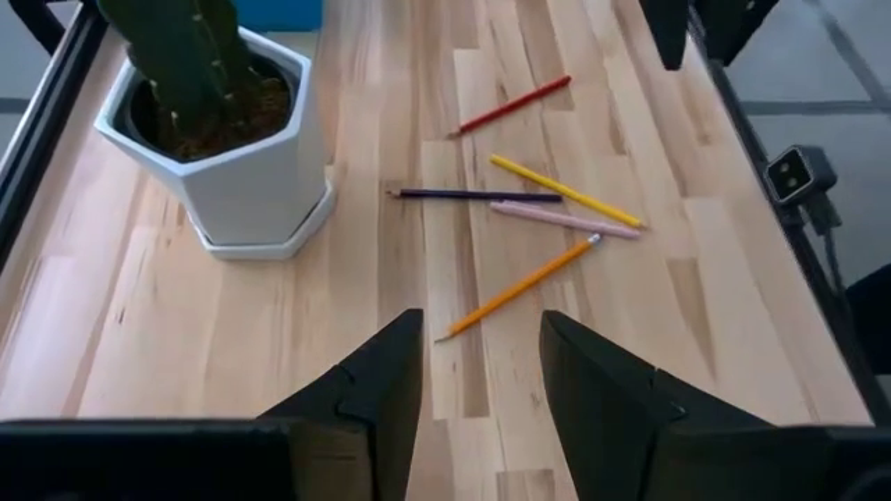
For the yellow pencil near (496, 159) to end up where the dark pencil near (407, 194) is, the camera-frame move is 3.6 in to the left, 1.6 in down and 1.1 in back.
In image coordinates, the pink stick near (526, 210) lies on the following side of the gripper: right.
